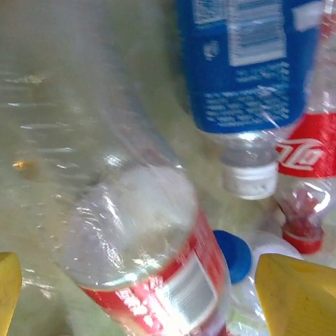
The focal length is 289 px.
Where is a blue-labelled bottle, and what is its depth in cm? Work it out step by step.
Pixel: (244, 50)
Opposite edges: (188, 91), (305, 91)
Span in the image = 305 - 188 = 117 px
Actual span ≈ 5.2 cm
Distance = focal length * actual span / span in the image = 289 * 5.2 / 117 = 12.8 cm
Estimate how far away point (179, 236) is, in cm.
10.1
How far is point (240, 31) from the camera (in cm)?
11.5
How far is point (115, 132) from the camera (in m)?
0.145
